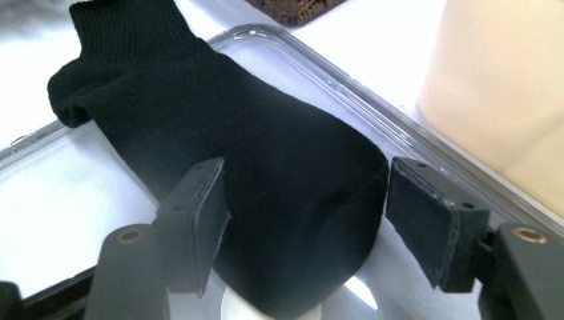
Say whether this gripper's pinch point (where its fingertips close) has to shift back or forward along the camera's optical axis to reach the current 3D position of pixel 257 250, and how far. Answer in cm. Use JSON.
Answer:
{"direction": "back", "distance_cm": 2.0}

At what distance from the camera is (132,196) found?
135 millimetres

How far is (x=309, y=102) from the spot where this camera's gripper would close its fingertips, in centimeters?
6.0

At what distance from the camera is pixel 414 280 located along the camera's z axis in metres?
0.107

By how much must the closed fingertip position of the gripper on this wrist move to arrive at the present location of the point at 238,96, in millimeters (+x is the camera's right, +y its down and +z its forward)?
(-30, -38, 34)

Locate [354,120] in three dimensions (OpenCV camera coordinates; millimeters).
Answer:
(37, -20, 149)

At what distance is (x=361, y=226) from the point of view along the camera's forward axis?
9.5 centimetres

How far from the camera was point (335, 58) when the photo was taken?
0.175 m

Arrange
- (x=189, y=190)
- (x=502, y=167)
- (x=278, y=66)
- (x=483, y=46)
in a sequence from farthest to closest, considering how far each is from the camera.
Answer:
1. (x=278, y=66)
2. (x=502, y=167)
3. (x=483, y=46)
4. (x=189, y=190)

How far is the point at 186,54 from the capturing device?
6.80 inches

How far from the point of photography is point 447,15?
0.352 ft

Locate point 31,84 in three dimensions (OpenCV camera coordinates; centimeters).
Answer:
(-16.3, -4.8, 18.7)

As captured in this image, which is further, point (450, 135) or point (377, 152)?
point (450, 135)

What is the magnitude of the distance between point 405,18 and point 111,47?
0.194 m

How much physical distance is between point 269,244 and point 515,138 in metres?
0.098

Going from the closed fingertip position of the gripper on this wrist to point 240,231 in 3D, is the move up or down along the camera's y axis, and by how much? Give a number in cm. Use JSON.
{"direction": "down", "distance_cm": 1.7}

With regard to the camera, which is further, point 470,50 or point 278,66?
point 278,66

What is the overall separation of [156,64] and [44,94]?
78mm

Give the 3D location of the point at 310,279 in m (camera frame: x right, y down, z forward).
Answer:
(0.009, 0.037, 0.089)

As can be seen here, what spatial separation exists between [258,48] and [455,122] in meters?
0.121

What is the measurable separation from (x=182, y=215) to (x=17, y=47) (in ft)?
0.797

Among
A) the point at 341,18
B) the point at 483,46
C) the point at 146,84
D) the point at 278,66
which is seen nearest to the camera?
the point at 483,46

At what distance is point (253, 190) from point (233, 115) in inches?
1.82

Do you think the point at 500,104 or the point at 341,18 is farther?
the point at 341,18

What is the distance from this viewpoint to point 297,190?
4.00 inches

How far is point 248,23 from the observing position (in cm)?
20.1

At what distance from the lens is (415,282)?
107 millimetres
